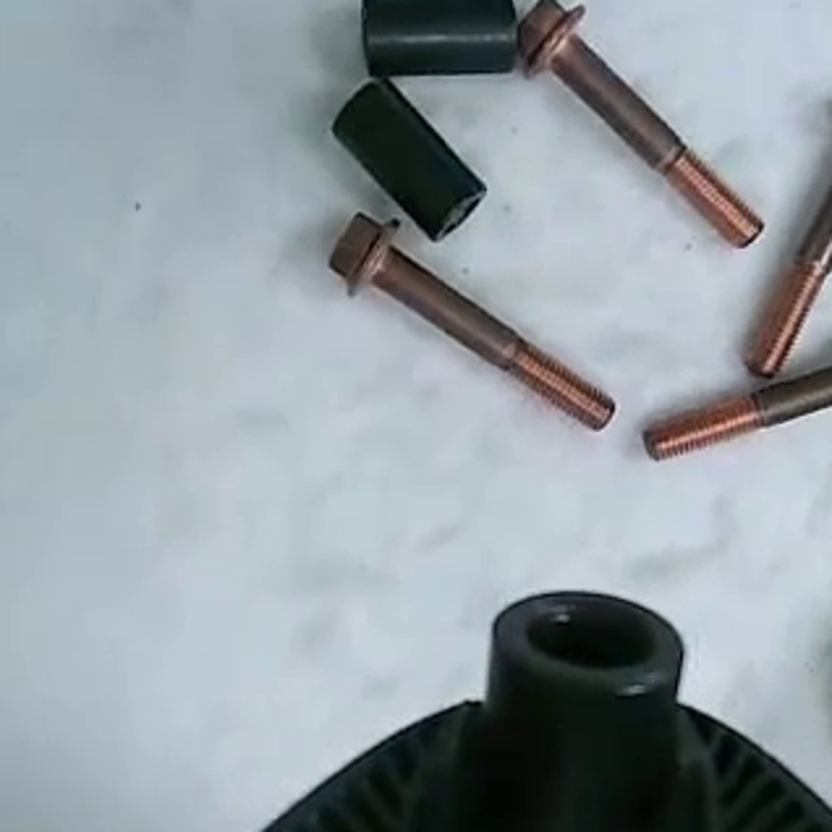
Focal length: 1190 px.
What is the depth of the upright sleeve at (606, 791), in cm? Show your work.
Actual span ≈ 2.5 cm
Opposite edges: (462, 773), (703, 803)
Span in pixels = √((703 - 462)² + (803 - 773)²) = 243 px
Distance = focal length · actual span / span in pixels = 1190 · 2.5 / 243 = 12.2 cm
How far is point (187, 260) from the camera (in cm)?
26.4
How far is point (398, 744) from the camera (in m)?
0.123
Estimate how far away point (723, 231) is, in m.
0.286
